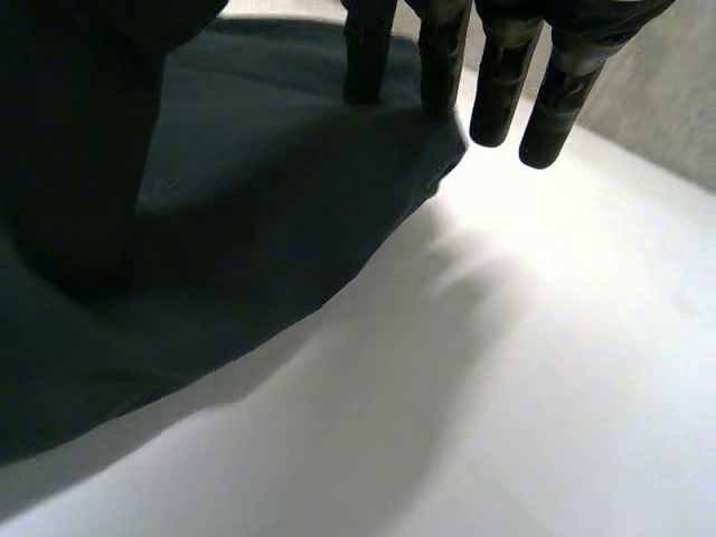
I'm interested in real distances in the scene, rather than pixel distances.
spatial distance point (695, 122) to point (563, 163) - 0.17 m
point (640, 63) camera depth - 0.52 m
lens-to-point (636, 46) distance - 0.52 m
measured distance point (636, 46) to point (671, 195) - 0.18 m
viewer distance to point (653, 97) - 0.52 m
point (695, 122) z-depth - 0.50 m
